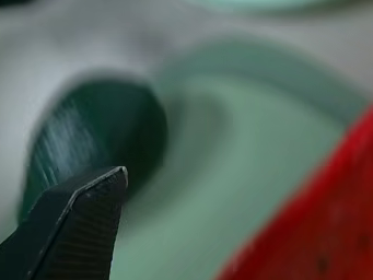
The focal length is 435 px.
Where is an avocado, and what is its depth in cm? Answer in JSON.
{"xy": [92, 150], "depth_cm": 18.2}
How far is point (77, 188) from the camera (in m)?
0.08
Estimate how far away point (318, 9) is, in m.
0.22
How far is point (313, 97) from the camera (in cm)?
20.0
